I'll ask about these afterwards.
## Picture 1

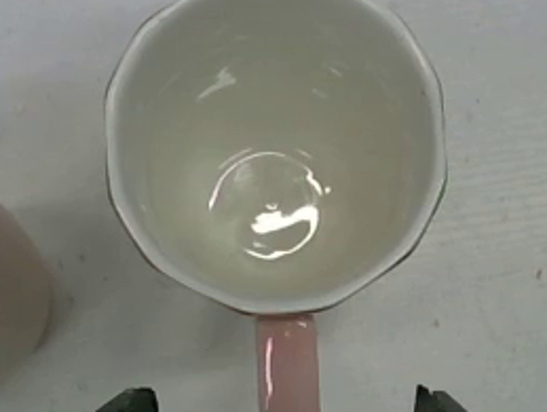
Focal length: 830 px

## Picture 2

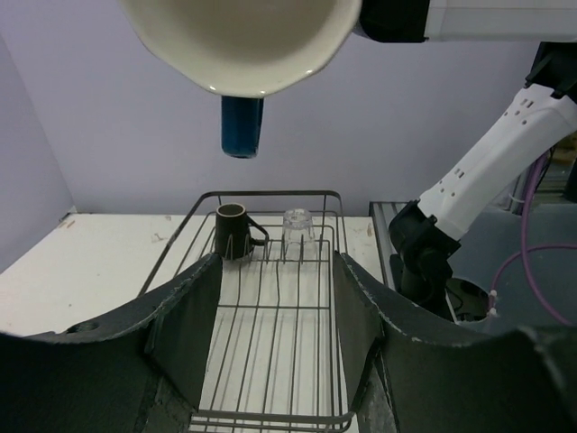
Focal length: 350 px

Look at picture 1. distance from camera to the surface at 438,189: 191 millimeters
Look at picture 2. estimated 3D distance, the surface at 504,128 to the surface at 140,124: 681 millimeters
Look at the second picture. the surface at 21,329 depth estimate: 531 millimeters
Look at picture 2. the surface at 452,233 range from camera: 442 millimeters
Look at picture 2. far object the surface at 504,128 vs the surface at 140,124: the surface at 140,124
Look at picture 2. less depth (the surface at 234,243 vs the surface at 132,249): the surface at 234,243
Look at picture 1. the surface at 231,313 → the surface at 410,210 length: 118 millimeters
